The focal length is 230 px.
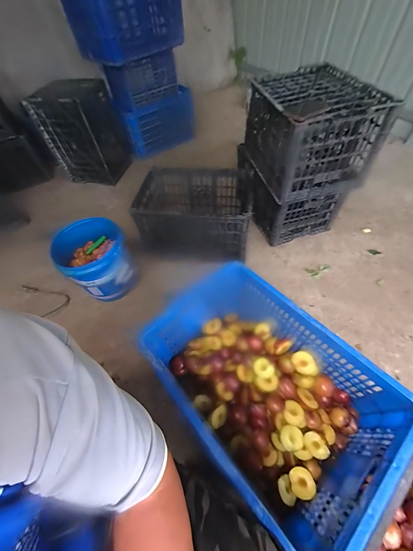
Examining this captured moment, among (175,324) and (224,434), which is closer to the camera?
(224,434)

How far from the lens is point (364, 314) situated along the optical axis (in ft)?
2.903

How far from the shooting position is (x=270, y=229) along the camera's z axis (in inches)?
43.37

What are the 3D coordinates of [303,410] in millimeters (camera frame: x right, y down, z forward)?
(269, 372, 623)

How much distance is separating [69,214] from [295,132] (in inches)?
60.07

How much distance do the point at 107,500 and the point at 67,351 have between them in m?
0.178

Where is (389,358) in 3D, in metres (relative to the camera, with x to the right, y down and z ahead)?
(0.652, 0.294, 0.802)

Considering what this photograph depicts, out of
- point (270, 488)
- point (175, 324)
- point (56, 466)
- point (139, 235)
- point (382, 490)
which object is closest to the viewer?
point (56, 466)

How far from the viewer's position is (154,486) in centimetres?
25.7

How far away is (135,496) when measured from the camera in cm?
24.6

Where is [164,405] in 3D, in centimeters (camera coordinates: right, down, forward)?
(-14.0, 43.6, 75.7)

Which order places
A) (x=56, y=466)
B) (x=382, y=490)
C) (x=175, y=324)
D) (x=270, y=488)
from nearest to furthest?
(x=56, y=466) < (x=382, y=490) < (x=270, y=488) < (x=175, y=324)

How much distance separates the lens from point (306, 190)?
0.873 meters

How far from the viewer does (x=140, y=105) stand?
1.328 meters

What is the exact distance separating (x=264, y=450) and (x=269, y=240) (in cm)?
83.9

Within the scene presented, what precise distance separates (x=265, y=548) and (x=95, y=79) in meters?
1.621

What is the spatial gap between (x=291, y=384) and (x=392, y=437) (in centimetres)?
24.8

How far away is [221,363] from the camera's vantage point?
0.739 metres

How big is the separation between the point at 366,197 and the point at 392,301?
0.736m

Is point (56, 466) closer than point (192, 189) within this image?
Yes

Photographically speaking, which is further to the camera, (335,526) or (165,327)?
(165,327)

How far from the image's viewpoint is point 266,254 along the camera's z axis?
1108 mm

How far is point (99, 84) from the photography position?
3.664 ft
